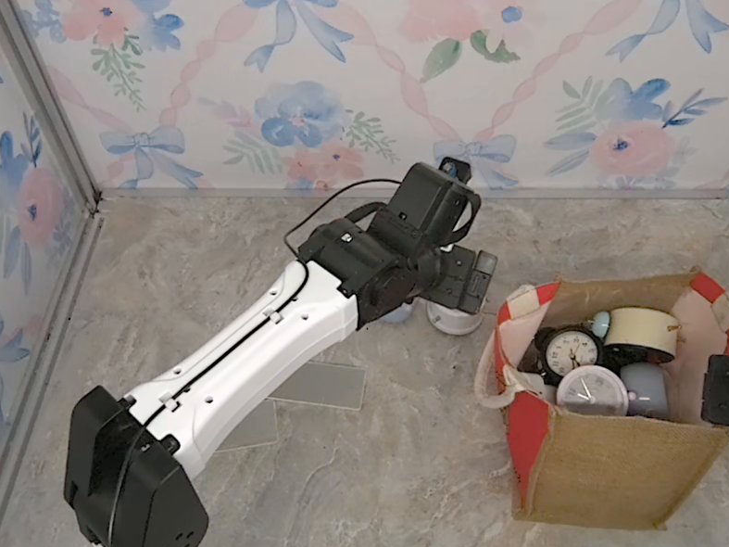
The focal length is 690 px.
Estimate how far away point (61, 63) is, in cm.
106.0
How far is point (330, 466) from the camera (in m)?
0.923
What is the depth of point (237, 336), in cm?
50.6
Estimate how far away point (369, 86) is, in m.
1.102
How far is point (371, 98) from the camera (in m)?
1.123
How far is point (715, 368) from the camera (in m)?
0.655
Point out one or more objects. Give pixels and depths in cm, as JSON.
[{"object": "blue dome alarm clock", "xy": [649, 384], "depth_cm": 86.2}, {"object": "black twin-bell alarm clock", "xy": [559, 350], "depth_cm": 92.5}, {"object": "blue twin-bell clock beige base", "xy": [633, 326], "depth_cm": 85.8}]
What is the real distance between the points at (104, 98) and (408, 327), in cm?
61.1
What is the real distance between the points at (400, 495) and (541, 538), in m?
0.183
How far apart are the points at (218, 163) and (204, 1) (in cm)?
30.8
